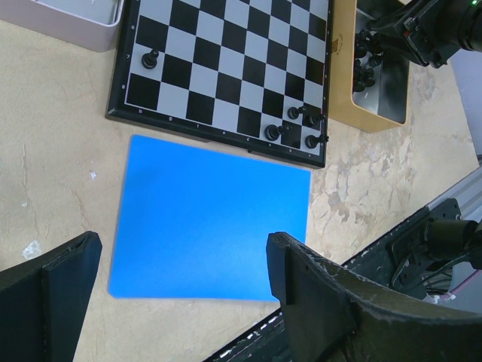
**I need to know which of the board at (242, 62) and the blue sheet at (207, 199) is closer to the gripper fingertips.**
the blue sheet

